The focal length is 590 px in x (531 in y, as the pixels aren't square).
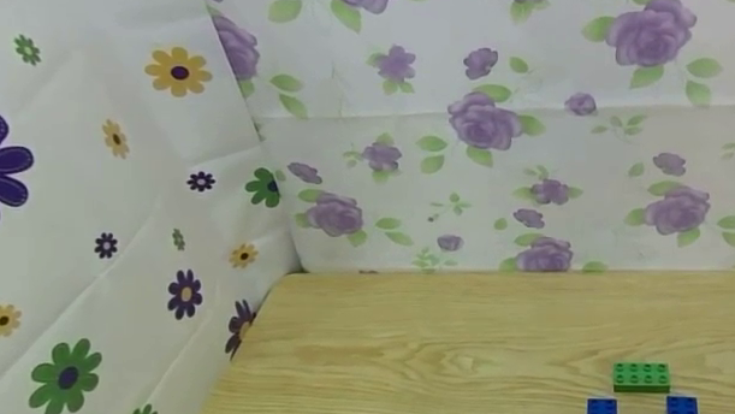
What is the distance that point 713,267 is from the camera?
718mm

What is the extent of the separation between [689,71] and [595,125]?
123 millimetres

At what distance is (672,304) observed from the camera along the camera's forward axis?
705mm

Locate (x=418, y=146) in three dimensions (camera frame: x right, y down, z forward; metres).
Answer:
(0.061, -0.081, 0.724)

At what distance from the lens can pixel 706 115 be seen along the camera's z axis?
587mm

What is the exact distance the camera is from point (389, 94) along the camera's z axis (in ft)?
2.225

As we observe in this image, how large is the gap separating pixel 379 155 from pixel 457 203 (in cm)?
12.3

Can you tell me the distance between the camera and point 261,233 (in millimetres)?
882

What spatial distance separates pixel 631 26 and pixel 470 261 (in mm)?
427

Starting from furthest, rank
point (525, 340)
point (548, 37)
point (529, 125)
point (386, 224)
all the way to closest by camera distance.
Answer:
point (386, 224) → point (525, 340) → point (529, 125) → point (548, 37)

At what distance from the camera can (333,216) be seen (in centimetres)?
84.3

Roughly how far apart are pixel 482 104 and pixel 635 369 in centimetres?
38.5

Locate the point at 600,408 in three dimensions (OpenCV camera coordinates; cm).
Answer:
(24.2, 24.0, 59.0)

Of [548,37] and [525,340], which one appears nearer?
[548,37]

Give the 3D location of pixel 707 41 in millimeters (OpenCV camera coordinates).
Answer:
(337, -190, 537)

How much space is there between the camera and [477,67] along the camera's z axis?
63.3 centimetres

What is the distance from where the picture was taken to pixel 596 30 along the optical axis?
1.854ft

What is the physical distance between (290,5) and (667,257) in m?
0.569

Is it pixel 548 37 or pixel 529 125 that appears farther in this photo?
pixel 529 125

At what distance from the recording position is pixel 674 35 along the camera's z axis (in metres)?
0.544

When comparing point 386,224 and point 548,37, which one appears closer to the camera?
point 548,37

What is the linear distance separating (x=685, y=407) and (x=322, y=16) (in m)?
0.586

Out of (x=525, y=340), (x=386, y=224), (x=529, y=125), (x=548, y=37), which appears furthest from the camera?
(x=386, y=224)
